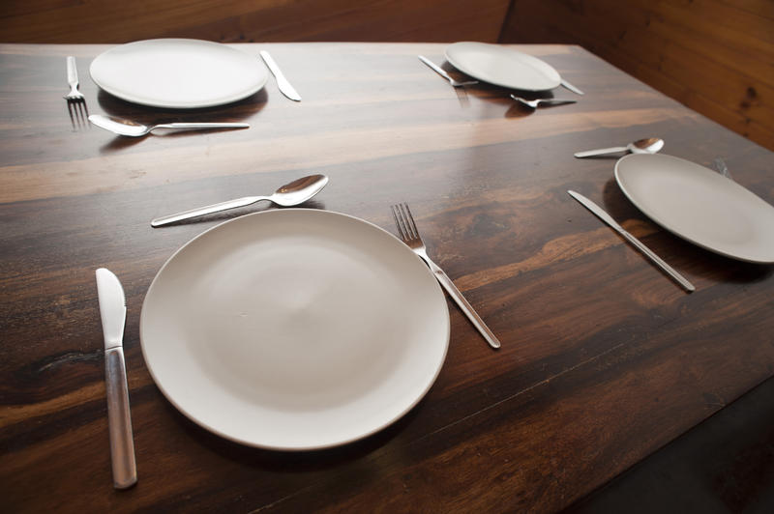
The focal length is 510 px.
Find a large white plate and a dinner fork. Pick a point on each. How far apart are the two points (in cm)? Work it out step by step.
Large white plate: pixel (294, 330), depth: about 42.6 cm
Dinner fork: pixel (438, 272), depth: about 52.0 cm
Gap across the image: about 13.9 cm
Depth gap = 52.0 - 42.6 = 9.4 cm
Straight-line distance = sqrt(gap across the image^2 + depth gap^2) = sqrt(13.9^2 + 9.4^2) = 16.8 cm
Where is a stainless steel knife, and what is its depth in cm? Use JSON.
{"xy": [116, 378], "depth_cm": 38.7}
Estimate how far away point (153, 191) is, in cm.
54.9
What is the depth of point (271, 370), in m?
0.395
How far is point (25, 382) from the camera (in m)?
0.379
